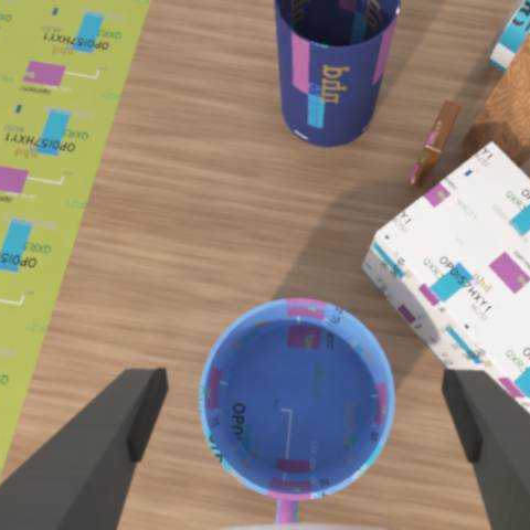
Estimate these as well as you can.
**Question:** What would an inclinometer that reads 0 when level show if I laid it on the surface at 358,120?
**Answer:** 90°

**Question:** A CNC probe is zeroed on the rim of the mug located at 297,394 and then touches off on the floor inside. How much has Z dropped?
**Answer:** 0.074 m

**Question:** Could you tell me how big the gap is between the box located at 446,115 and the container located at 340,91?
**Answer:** 0.043 m

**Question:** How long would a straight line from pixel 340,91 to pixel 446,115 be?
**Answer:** 0.069 m

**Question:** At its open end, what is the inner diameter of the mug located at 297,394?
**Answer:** 0.090 m

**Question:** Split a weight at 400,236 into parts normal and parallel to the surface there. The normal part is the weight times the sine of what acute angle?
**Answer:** 90°

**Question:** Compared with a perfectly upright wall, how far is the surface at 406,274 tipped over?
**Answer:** 1°

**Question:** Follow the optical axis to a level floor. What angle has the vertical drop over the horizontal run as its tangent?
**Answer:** 74°

